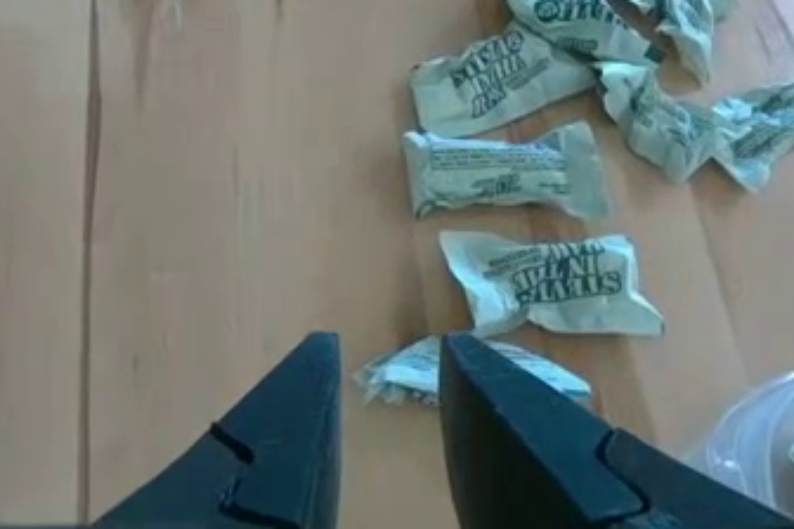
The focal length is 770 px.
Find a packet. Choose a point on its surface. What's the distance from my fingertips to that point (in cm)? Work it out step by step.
Where the fingertips would meet: at (407, 375), depth: about 10.9 cm
Packet: at (556, 284), depth: about 20.2 cm
Forward = object depth - fingertip depth = 20.2 - 10.9 = 9.3 cm
Right of the fingertips: about 4.8 cm
Down from the fingertips: about -0.8 cm
Total distance = sqrt(forward^2 + right^2 + down^2) = sqrt(9.3^2 + 4.8^2 + (-0.8)^2) = 10.5 cm
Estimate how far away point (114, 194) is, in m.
0.203
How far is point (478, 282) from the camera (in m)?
0.198
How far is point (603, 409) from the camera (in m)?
0.199
